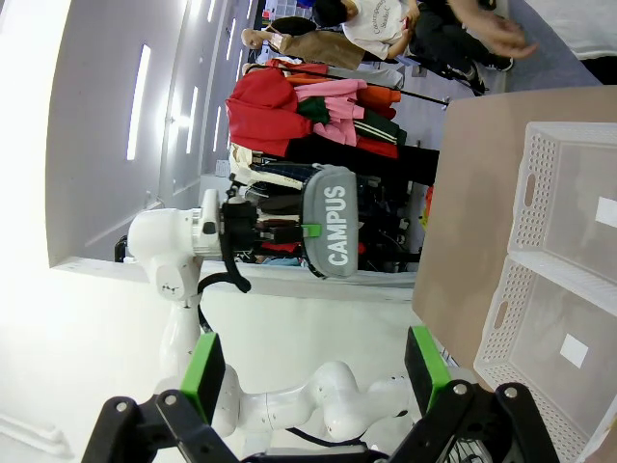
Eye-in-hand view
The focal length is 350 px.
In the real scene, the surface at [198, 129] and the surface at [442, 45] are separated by 144.6 inches, point to point.
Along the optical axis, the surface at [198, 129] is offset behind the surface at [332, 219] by 148.9 inches.
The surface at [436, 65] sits 72.5 inches from the camera.
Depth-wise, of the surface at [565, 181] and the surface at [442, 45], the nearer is the surface at [565, 181].
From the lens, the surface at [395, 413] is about 32.8 inches away.
